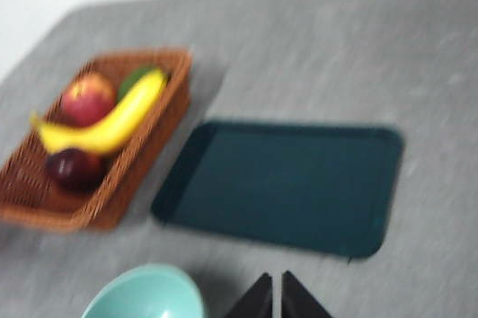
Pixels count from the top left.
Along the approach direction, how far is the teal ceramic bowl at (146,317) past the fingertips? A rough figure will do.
Roughly 21 centimetres ahead of the tips.
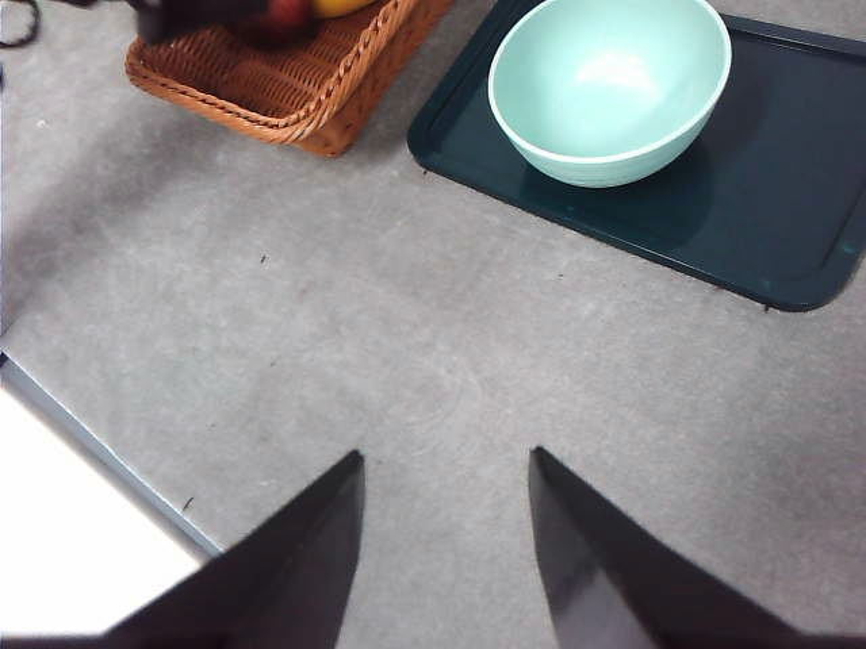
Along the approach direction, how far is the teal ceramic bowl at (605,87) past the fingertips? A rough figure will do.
Roughly 29 centimetres ahead of the tips.
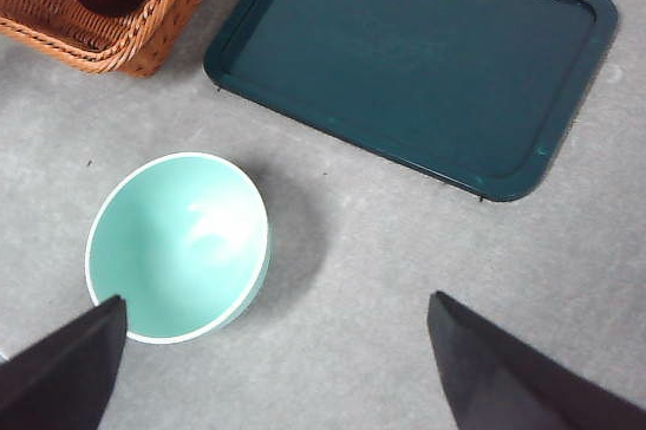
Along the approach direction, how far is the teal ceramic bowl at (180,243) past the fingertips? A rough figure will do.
Roughly 24 centimetres ahead of the tips.
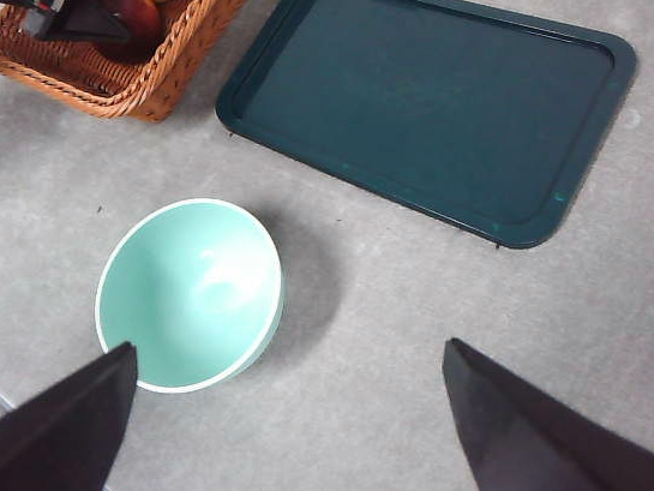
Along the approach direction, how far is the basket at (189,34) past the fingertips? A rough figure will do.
Roughly 32 centimetres ahead of the tips.
